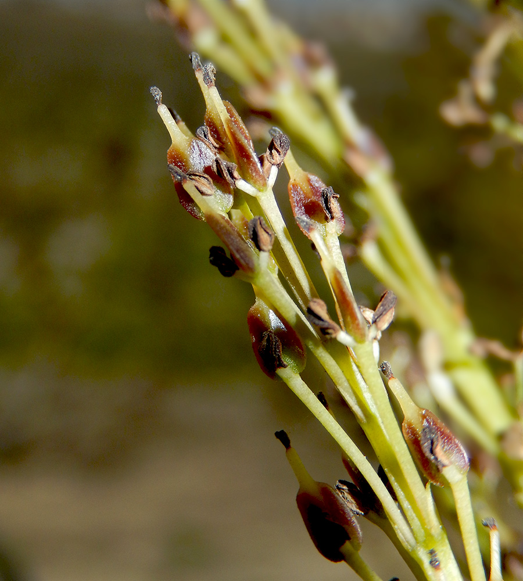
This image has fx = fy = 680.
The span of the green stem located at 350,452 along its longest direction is 0.4 inches.
